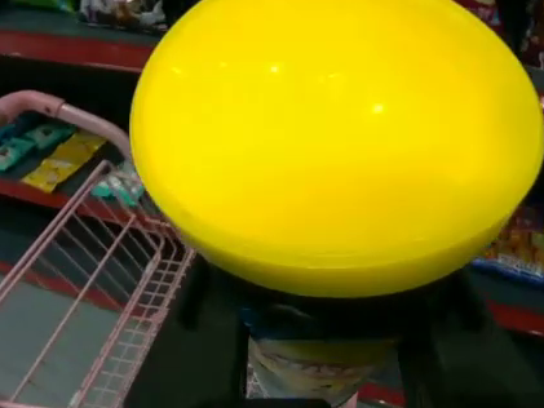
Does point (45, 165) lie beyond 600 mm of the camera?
Yes.

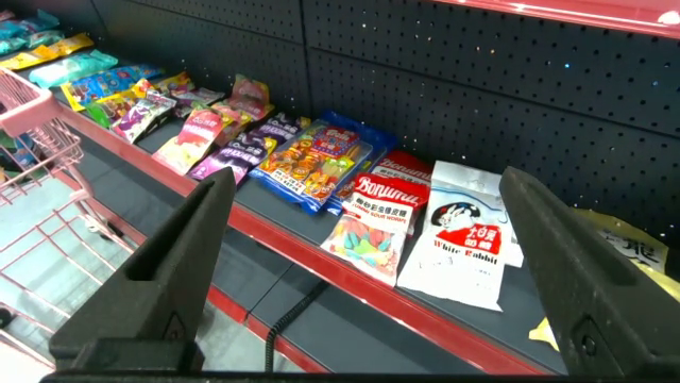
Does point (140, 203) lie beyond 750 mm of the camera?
Yes.

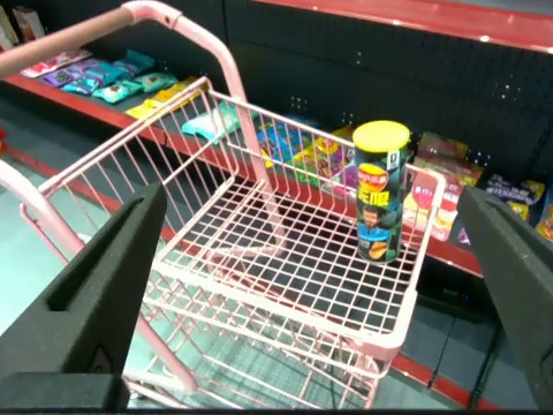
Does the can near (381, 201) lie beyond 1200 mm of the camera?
No.

